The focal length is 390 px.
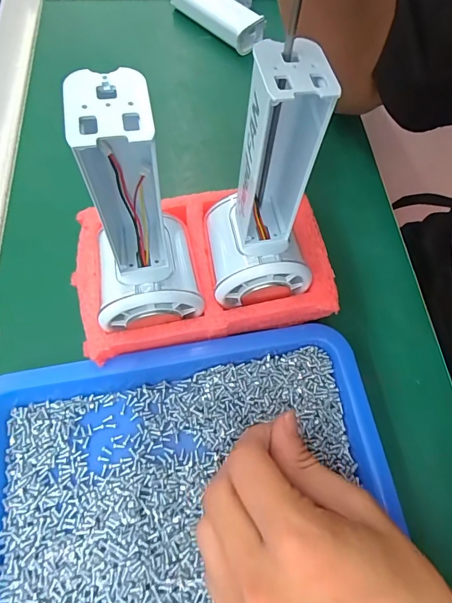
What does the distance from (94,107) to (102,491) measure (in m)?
0.197

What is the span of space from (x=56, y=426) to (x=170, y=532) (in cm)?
8.7

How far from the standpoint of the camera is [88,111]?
0.119 metres

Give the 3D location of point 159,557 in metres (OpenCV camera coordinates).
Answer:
(-0.033, 0.128, 0.213)

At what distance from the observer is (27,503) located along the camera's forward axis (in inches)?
8.81

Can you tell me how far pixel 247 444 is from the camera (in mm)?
178

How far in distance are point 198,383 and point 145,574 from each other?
9.5cm

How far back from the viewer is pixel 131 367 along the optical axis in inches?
9.17

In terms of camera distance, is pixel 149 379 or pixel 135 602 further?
pixel 149 379

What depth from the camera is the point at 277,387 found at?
0.796 feet

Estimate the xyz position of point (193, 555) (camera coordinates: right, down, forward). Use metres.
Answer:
(-0.016, 0.128, 0.213)

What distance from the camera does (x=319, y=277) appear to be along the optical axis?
0.765 feet

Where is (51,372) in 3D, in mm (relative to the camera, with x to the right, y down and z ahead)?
(-98, 39, 230)

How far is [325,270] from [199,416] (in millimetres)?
116

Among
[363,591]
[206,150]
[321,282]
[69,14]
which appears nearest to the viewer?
[363,591]

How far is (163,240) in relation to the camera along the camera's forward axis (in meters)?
0.210

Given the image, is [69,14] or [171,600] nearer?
[171,600]

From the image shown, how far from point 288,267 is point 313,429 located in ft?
0.320

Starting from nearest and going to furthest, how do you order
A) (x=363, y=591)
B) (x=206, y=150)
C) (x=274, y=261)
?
(x=363, y=591) → (x=274, y=261) → (x=206, y=150)

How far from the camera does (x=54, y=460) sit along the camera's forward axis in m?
0.233

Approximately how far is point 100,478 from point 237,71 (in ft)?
1.152

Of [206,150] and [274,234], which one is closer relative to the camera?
[274,234]

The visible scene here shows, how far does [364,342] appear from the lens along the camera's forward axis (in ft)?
0.879
